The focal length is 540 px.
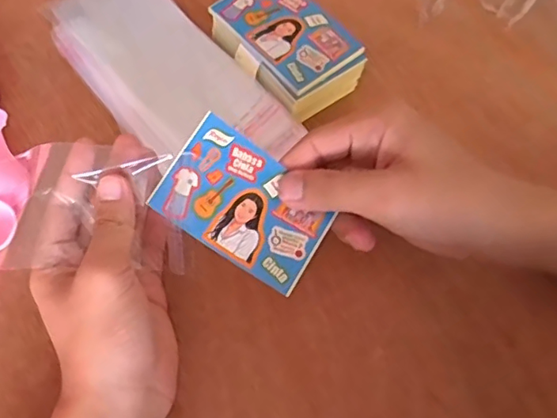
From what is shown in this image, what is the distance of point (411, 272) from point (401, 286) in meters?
0.012

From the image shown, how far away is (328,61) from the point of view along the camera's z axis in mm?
372

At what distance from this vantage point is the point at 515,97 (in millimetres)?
433

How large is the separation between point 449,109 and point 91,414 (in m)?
0.322

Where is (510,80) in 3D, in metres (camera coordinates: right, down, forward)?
(0.163, -0.093, 0.438)

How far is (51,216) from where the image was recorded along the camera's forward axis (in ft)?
0.894

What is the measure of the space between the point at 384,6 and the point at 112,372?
35.8 cm

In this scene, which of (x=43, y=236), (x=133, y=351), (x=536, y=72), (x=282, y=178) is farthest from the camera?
(x=536, y=72)

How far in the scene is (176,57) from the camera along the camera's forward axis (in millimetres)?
383

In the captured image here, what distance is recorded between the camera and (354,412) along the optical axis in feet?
1.025

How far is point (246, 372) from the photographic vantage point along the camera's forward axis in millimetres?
309

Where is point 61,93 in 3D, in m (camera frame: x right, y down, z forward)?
(-0.158, -0.083, 0.373)

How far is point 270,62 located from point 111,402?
0.770ft

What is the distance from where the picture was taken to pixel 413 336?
0.340m

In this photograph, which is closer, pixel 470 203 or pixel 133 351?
pixel 133 351

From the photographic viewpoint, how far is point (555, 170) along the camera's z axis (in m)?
0.415

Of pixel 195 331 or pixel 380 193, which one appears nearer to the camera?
pixel 380 193

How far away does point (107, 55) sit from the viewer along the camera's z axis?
14.80 inches

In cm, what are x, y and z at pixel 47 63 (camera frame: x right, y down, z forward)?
(-17.3, -10.8, 38.2)

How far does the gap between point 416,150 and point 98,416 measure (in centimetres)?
20.0

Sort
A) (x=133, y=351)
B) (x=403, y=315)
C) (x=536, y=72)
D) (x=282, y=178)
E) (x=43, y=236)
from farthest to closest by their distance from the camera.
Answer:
1. (x=536, y=72)
2. (x=403, y=315)
3. (x=282, y=178)
4. (x=43, y=236)
5. (x=133, y=351)

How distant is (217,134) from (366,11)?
0.723 ft

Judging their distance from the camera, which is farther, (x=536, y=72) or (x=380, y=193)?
(x=536, y=72)
